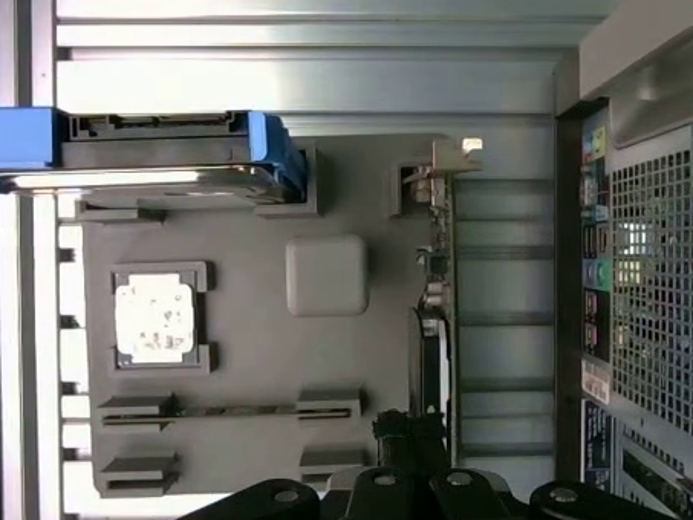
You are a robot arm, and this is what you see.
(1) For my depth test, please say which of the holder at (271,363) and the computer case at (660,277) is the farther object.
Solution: the holder
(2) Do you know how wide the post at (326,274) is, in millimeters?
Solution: 29 millimeters
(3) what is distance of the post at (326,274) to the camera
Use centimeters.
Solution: 21 centimeters
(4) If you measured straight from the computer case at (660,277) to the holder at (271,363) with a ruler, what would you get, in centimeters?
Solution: 22 centimeters
